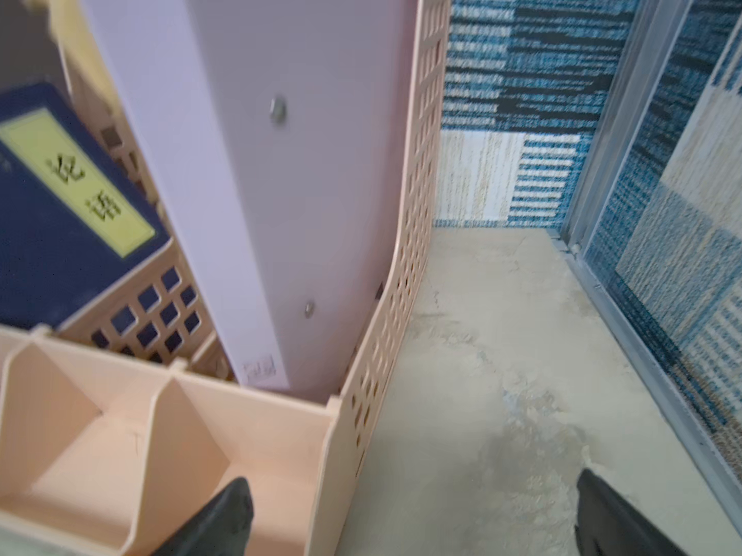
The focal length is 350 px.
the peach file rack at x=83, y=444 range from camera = 199mm.
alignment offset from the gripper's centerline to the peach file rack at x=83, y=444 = 192mm to the left / 68mm down.
